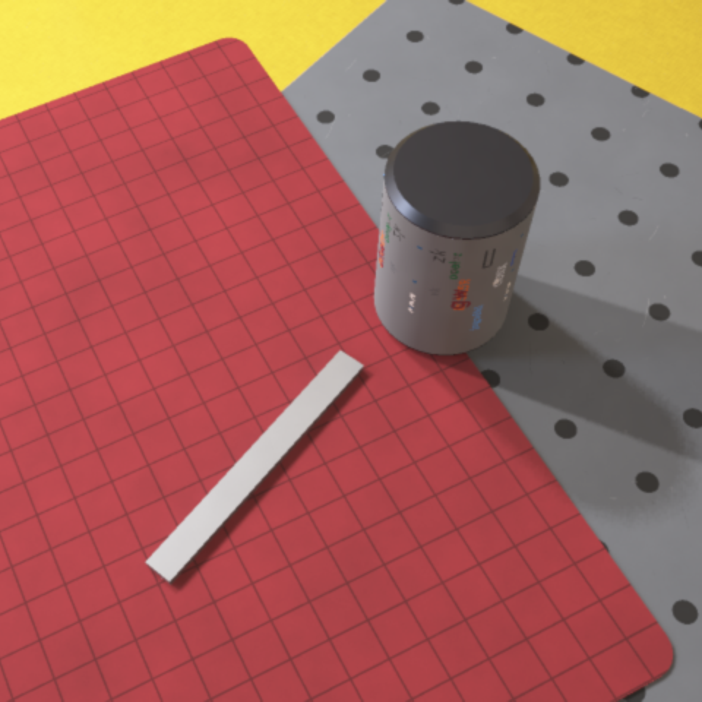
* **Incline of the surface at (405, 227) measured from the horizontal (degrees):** 89
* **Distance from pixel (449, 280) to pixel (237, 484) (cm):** 14.7
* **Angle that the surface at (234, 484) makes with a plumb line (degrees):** 90
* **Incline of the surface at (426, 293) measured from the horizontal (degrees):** 90
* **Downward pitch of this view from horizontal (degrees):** 58
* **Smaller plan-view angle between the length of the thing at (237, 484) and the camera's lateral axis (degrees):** 53
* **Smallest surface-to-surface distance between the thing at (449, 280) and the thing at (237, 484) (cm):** 2.5
